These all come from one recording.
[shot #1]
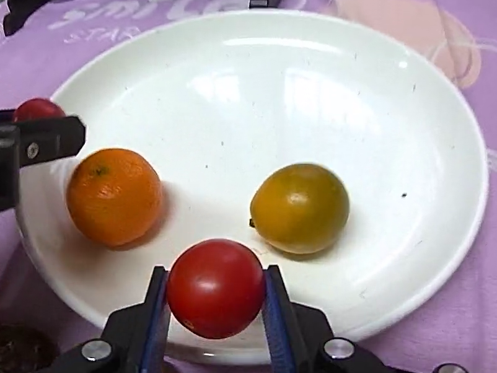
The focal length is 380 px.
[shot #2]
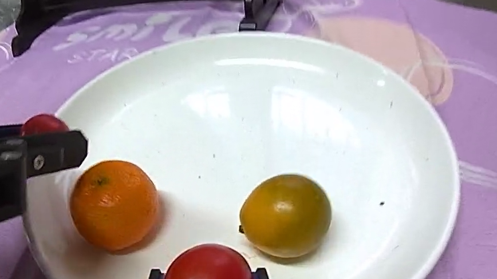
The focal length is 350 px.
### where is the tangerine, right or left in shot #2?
Left

